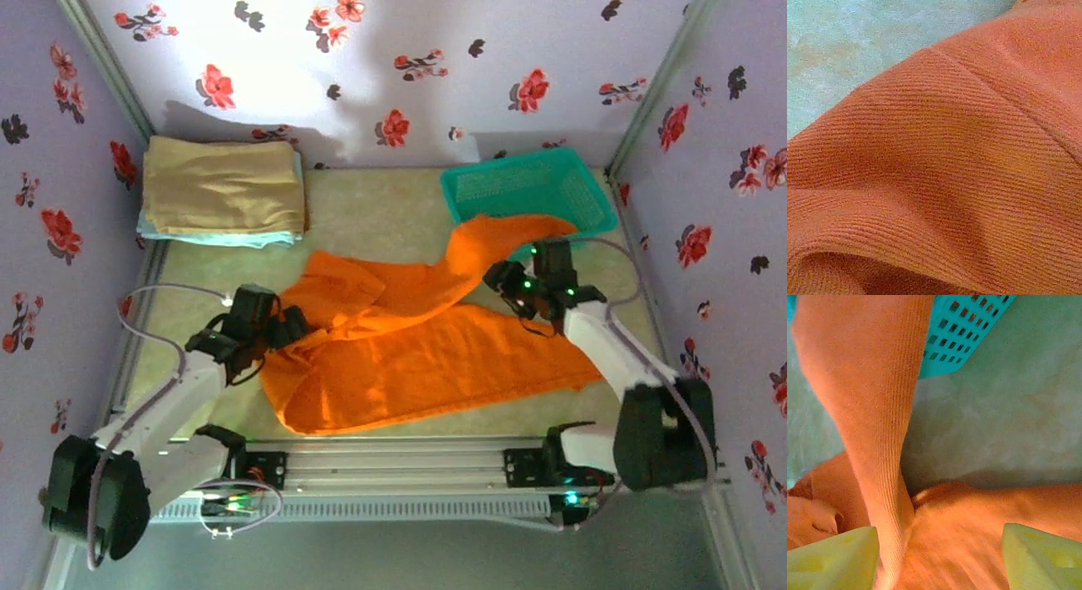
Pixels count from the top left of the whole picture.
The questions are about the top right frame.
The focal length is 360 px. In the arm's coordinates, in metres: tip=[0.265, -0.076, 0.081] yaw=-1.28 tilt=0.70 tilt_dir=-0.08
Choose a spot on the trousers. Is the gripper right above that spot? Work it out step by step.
Trousers: at (968, 162)
Spot straight below the gripper: (855, 267)
Gap right in the picture ≈ 0.018 m
Gap up in the picture ≈ 0.035 m
Picture right, in the arm's axes = (cos(yaw), sin(yaw)) = (cos(-1.28), sin(-1.28)) = (0.287, -0.958)
Picture up, in the arm's axes = (-sin(yaw), cos(yaw)) = (0.958, 0.287)
Move = gap right · picture right + gap up · picture up = 0.018 · (0.287, -0.958) + 0.035 · (0.958, 0.287) = (0.039, -0.007) m
Goal = tip + move = (0.265, -0.076) + (0.039, -0.007) = (0.304, -0.083) m
Distance to move = √(0.039² + (-0.007)²) = 0.040 m
Lined up (within 0.02 m)? 0.040 ≥ 0.02, so no
